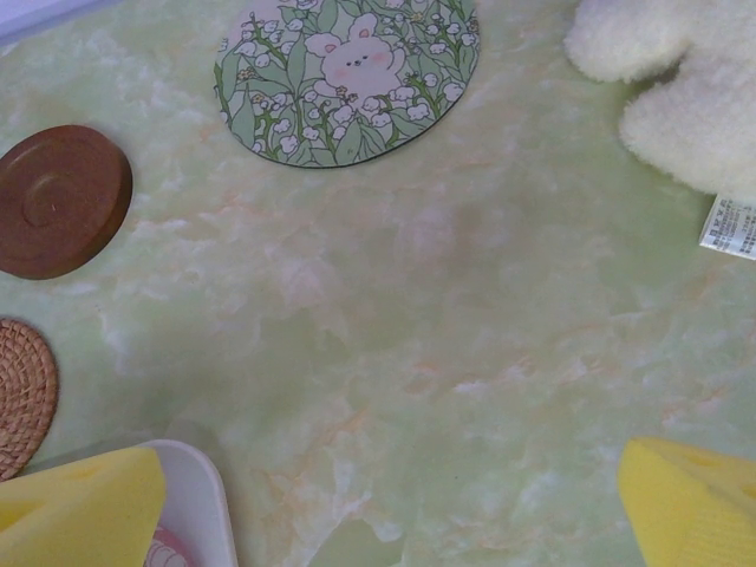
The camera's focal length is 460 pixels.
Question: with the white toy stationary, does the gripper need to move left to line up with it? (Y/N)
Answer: N.

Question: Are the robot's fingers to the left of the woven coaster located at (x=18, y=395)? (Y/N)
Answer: N.

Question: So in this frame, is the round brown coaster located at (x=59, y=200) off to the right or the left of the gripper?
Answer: Left.

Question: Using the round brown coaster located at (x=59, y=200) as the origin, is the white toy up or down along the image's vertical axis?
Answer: Up.

